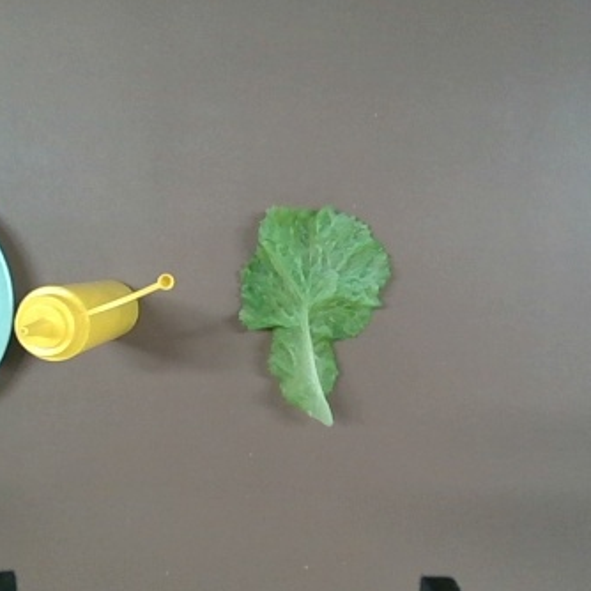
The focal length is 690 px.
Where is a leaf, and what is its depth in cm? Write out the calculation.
Location: (319, 269)
Edge pixels: (275, 375), (341, 212)
Size in the image = √((341 − 275)² + (375 − 212)²) = 176 px
Physical size ≈ 13.9 cm
Distance = focal length × physical size ÷ size in the image = 690 × 13.9 ÷ 176 = 54.5 cm
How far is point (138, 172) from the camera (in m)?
0.554
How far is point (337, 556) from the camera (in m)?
0.587
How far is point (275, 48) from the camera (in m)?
0.538
